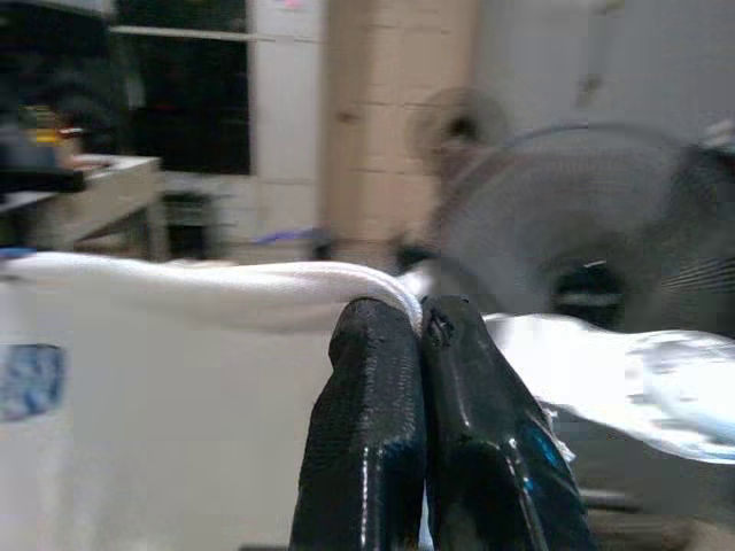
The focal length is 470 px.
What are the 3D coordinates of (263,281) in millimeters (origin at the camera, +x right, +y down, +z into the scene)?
(-25, 1, 107)

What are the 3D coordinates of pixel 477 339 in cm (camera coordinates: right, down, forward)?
(1.7, 1.0, 7.5)

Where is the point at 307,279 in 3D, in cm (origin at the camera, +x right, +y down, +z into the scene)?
(-1.4, 0.0, 10.0)

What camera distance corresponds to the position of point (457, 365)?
6.9 centimetres

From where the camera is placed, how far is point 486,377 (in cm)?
6.7

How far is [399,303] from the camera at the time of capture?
0.090 metres

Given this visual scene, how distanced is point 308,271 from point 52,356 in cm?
16.7

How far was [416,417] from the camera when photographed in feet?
0.210

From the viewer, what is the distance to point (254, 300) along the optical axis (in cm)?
10.9

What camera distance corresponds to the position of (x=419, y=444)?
0.062m

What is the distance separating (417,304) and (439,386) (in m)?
0.024

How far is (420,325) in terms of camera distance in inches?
3.32

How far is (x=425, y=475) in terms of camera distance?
0.063 meters

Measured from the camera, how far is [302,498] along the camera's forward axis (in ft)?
0.199
